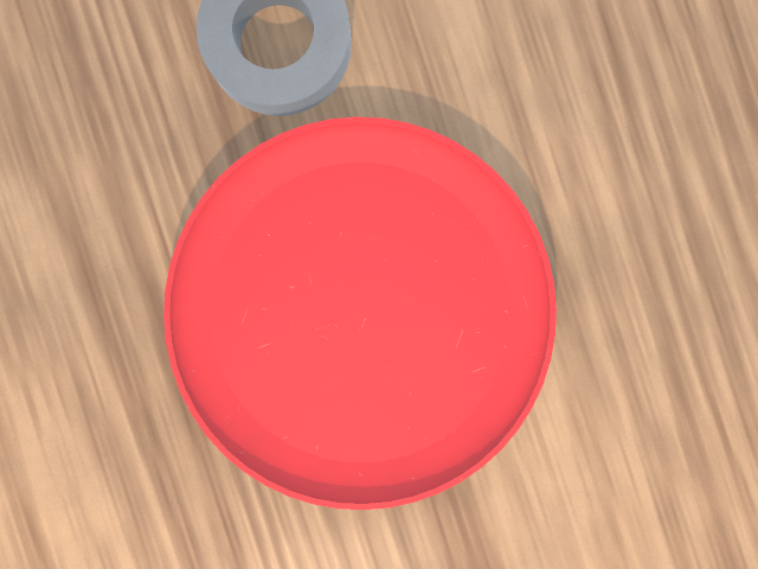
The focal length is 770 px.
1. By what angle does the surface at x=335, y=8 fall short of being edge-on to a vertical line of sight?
90 deg
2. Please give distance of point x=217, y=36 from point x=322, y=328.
123 mm
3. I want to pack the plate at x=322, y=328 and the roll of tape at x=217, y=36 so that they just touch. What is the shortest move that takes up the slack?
8 mm
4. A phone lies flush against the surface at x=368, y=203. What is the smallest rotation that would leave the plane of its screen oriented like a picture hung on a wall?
90 deg
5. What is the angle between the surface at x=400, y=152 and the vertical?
66 deg
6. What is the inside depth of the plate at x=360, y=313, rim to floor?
10 mm
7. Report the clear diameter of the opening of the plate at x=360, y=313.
151 mm
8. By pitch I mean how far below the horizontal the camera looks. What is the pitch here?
90 deg
